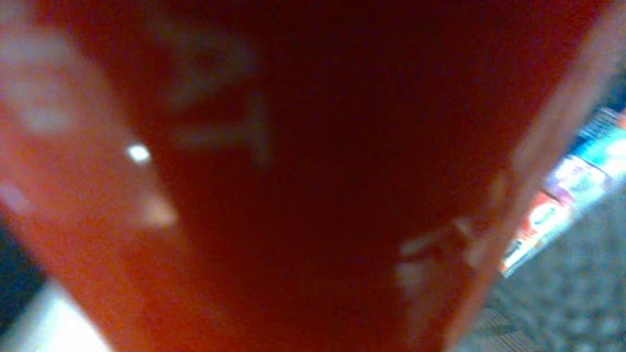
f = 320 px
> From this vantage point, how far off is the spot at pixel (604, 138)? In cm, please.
Roughly 37.2 cm.
